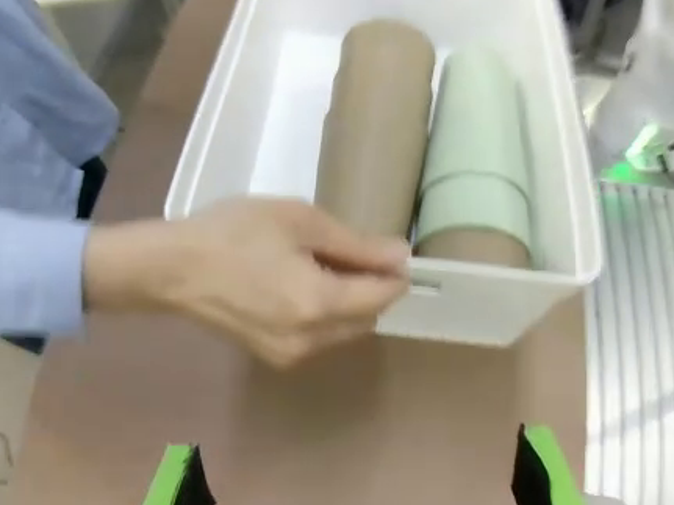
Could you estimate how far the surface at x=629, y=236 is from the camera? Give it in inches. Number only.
31
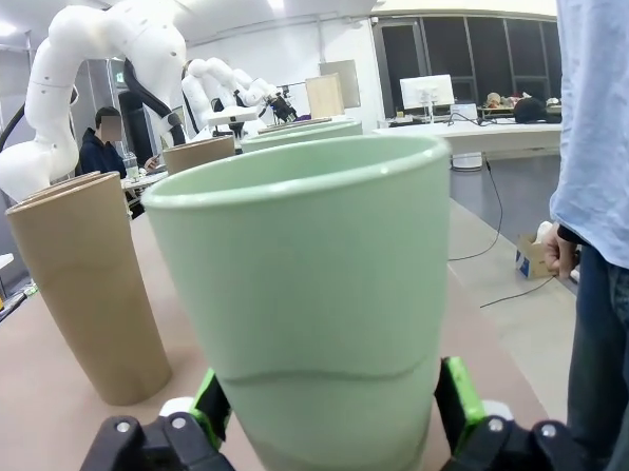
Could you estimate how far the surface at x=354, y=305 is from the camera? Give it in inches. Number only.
3
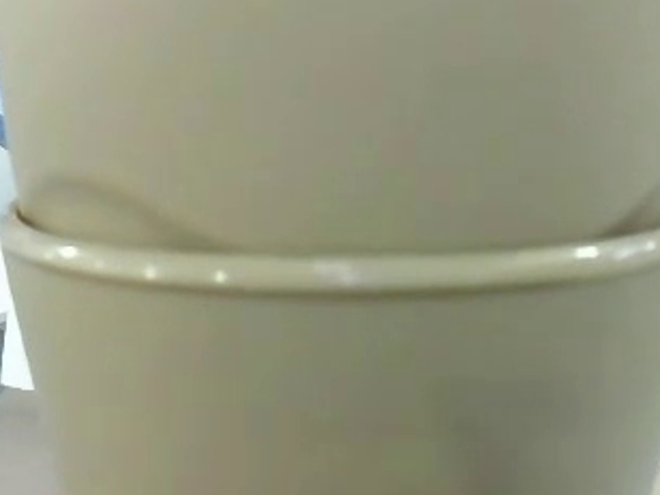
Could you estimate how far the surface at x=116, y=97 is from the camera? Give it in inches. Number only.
2
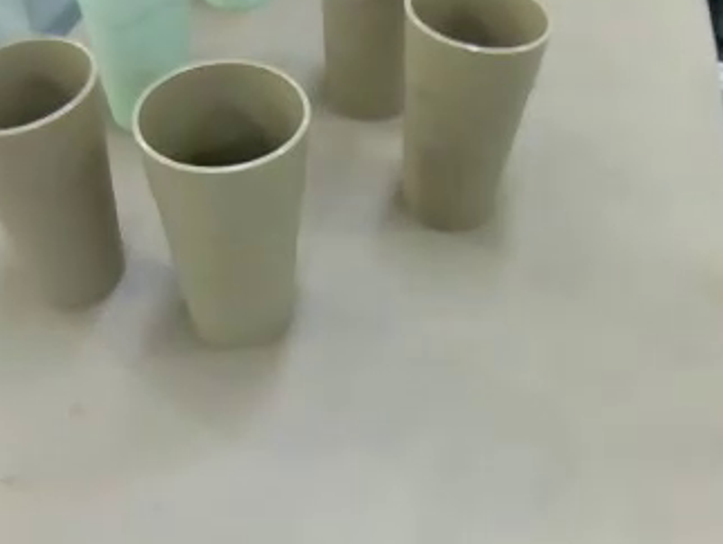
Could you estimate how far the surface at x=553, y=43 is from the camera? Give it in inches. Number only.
29
